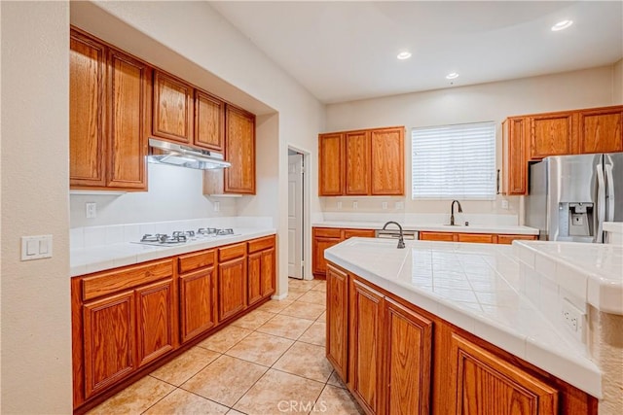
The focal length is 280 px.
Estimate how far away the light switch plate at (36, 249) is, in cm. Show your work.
Edge pixels: (21, 247), (52, 247)
Physical size ~ 15.1 cm
Size in the image = 52 - 21 = 31 px
Distance from the camera = focal length * physical size / size in the image = 280 * 15.1 / 31 = 136.4 cm
